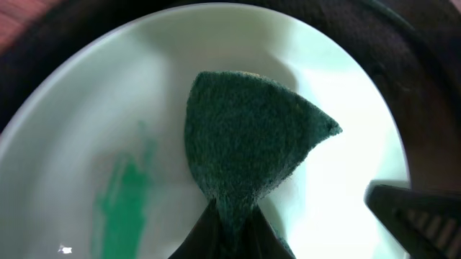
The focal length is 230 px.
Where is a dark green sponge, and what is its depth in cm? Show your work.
Position in the image: (252, 144)
Edge pixels: (186, 110), (275, 187)
Span in the image = sqrt((275 - 186)^2 + (187 - 110)^2) = 118 px
Physical span: about 4.7 cm
Depth = focal length * physical span / span in the image = 230 * 4.7 / 118 = 9.2 cm
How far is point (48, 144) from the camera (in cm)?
8.7
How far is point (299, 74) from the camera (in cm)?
12.7
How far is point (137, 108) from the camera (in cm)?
10.3
